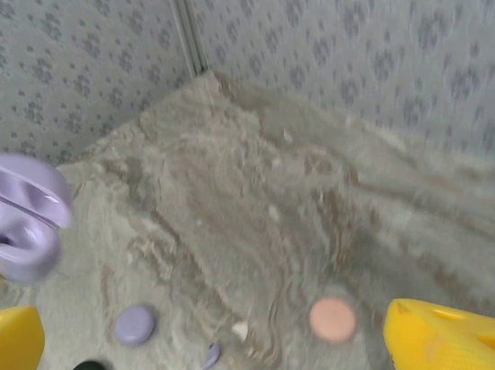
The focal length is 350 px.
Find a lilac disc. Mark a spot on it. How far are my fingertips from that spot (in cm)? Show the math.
Where the fingertips would meet: at (213, 319), depth ≈ 9.3 cm
Lilac disc: at (135, 321), depth ≈ 42.9 cm
Forward = object depth - fingertip depth = 42.9 - 9.3 = 33.6 cm
Right of the fingertips ≈ -9.2 cm
Down from the fingertips ≈ 13.0 cm
Distance = √(forward² + right² + down²) = √(33.6² + (-9.2)² + 13.0²) = 37.2 cm
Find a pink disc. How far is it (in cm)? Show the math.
Pixel: (332, 316)
Opposite edges: (310, 320), (355, 320)
Size in pixels = 355 - 310 = 45 px
True size ≈ 4.7 cm
Distance from the camera = focal length × true size / size in pixels = 350 × 4.7 / 45 = 36.6 cm
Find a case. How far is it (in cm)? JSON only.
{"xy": [8, 222], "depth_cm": 13.8}
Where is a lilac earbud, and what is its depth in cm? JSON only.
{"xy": [215, 347], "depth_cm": 39.7}
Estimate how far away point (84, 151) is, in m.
0.75
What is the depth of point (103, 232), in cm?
56.9
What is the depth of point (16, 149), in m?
0.73
